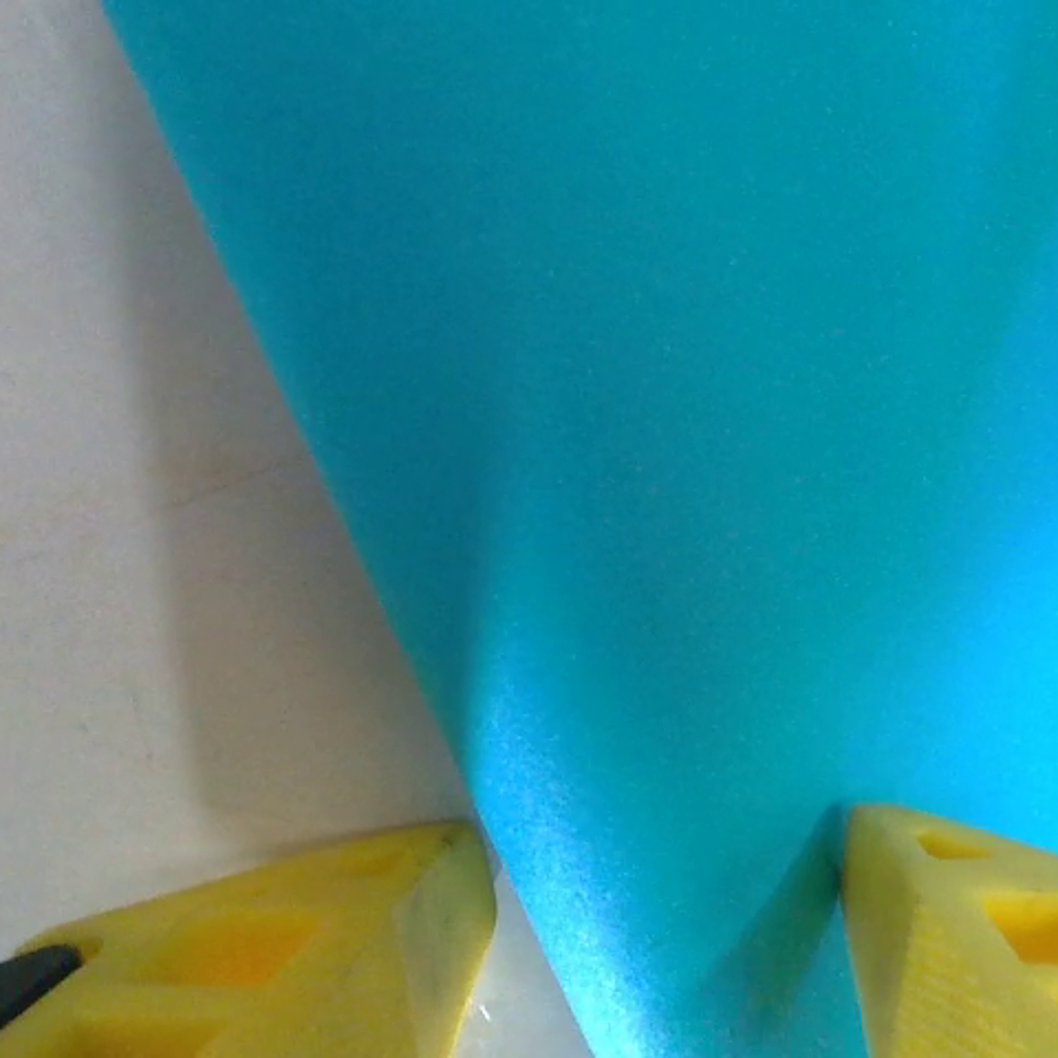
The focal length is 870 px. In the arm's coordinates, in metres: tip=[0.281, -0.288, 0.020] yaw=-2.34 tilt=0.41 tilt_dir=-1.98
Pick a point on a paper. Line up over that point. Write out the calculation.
Paper: at (763, 441)
Spot straight below the gripper: (648, 850)
Gap right in the image ≈ 0.013 m
Gap up in the image ≈ 0.044 m
Image right, in the arm's axes = (cos(yaw), sin(yaw)) = (cos(-2.34), sin(-2.34)) = (-0.696, -0.718)
Image up, in the arm's axes = (-sin(yaw), cos(yaw)) = (0.718, -0.696)
Move = gap right * image right + gap up * image up = 0.013 * (-0.696, -0.718) + 0.044 * (0.718, -0.696) = (0.023, -0.040) m
Goal = tip + move = (0.281, -0.288) + (0.023, -0.040) = (0.304, -0.328) m
Length of the move = sqrt(0.023^2 + (-0.040)^2) = 0.046 m
Lined up before the move (within 0.02 m)? 0.046 >= 0.02, so no
